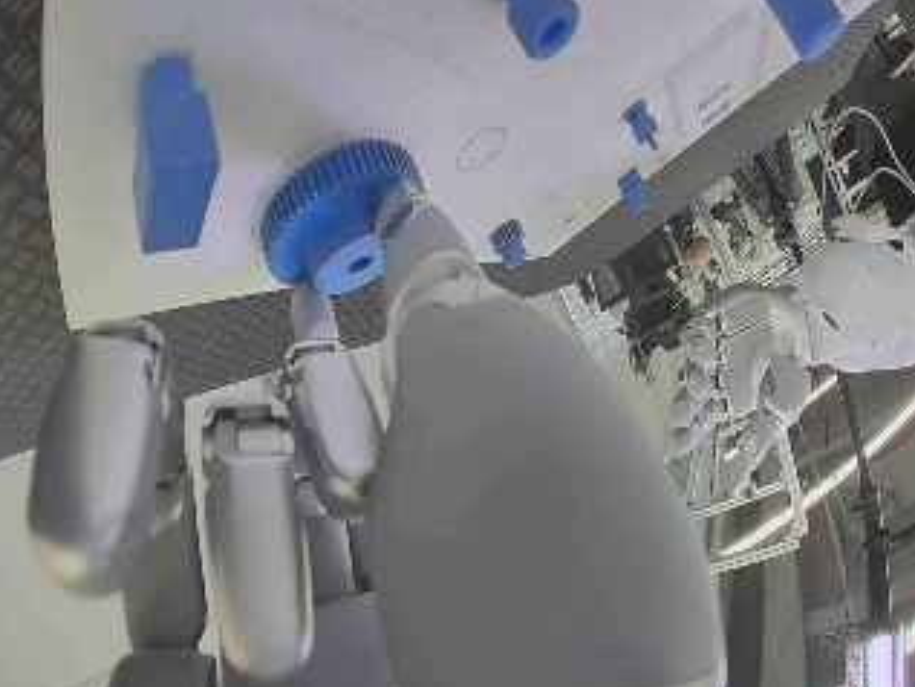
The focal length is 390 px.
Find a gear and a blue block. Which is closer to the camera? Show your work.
Gear: at (342, 217), depth ≈ 12.4 cm
Blue block: at (177, 151), depth ≈ 5.6 cm
Depths: 5.6 < 12.4
Answer: blue block
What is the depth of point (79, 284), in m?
0.101
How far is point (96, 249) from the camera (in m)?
0.093
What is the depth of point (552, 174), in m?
0.212
